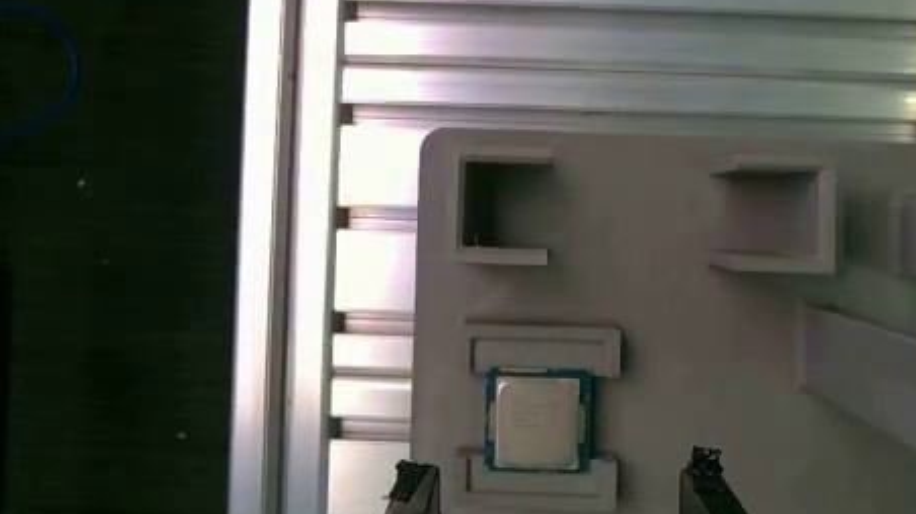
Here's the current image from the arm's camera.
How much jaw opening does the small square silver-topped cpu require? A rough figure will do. 34 millimetres
